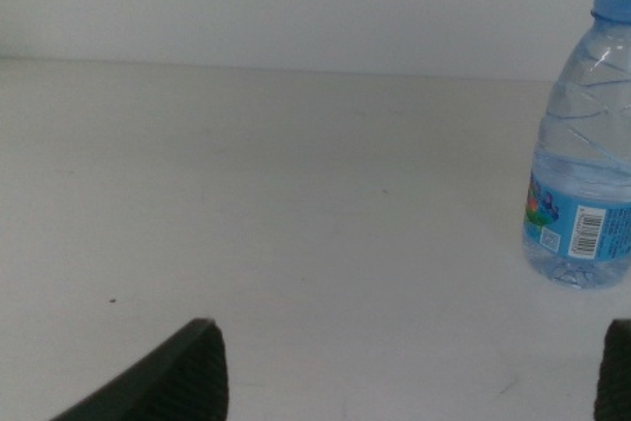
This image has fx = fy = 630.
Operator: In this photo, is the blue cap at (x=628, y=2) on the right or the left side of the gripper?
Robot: right
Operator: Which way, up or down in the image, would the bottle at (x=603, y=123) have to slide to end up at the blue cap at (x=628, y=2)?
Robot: up
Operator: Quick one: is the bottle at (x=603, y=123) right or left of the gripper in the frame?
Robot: right
